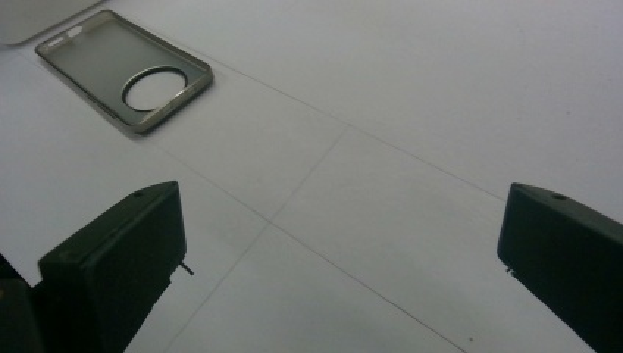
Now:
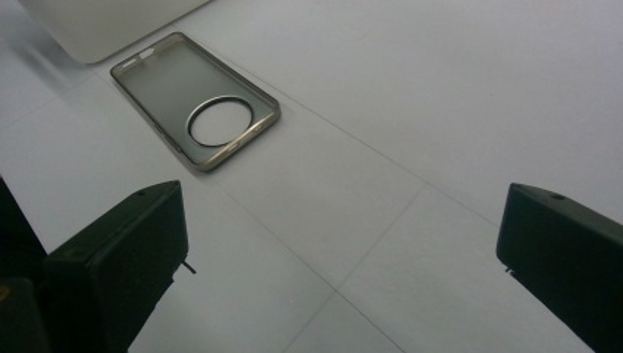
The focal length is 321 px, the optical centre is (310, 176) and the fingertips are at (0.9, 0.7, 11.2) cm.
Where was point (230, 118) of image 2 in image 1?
[164, 85]
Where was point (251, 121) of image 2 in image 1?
[185, 86]
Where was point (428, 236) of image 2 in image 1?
[352, 168]
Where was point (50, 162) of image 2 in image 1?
out of view
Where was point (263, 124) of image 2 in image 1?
[196, 86]
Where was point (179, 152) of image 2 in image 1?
[114, 117]
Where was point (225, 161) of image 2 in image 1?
[161, 122]
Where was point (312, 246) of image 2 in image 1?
[247, 187]
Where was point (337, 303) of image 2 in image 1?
[271, 233]
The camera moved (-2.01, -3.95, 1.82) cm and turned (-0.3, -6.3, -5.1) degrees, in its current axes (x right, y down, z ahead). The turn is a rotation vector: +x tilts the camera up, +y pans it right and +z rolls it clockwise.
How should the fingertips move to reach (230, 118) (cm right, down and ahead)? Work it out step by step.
In image 1: (164, 85)
Lens distortion: small
With the camera's turn undone = (164, 85) rotated by (0.3, 6.3, 5.1) degrees = (213, 76)
Parallax in y = 76 - 118 = -42 px
Pixels from centre = 76 - 176 = -100 px
Depth = (focal length × move down - pixels from centre × move ahead) / parallax = (321 × (-3.95) - (-100) × 1.82) / (-42) = (-1267.95 - (-182)) / (-42) = -1085.95 / (-42) = 25.9 cm
Right of the camera = (x - centre x) × depth / focal length = (230 - 310) × 25.9 / 321 = -6.5 cm
Down from the camera = (y - centre y) × depth / focal length = (118 - 176) × 25.9 / 321 = -4.7 cm
From the fingertips = (right, down, depth) - fingertips = (-6.5, -4.7, 25.9) - (0.9, 0.7, 11.2) = (-7.4, -5.4, 14.7) cm
Between the fingers? no
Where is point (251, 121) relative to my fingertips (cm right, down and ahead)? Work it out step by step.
In image 1: (185, 86)
Lens distortion: small
With the camera's turn undone = (185, 86) rotated by (0.3, 6.3, 5.1) degrees = (232, 78)
Parallax in y = 78 - 121 = -43 px
Pixels from centre = 78 - 176 = -98 px
Depth = (focal length × move down - pixels from centre × move ahead) / parallax = (321 × (-3.95) - (-98) × 1.82) / (-43) = (-1267.95 - (-178.36)) / (-43) = -1089.59 / (-43) = 25.3 cm
Right of the camera = (x - centre x) × depth / focal length = (251 - 310) × 25.3 / 321 = -4.7 cm
Down from the camera = (y - centre y) × depth / focal length = (121 - 176) × 25.3 / 321 = -4.3 cm
From the fingertips = (right, down, depth) - fingertips = (-4.7, -4.3, 25.3) - (0.9, 0.7, 11.2) = (-5.6, -5.0, 14.1) cm
Between the fingers? no
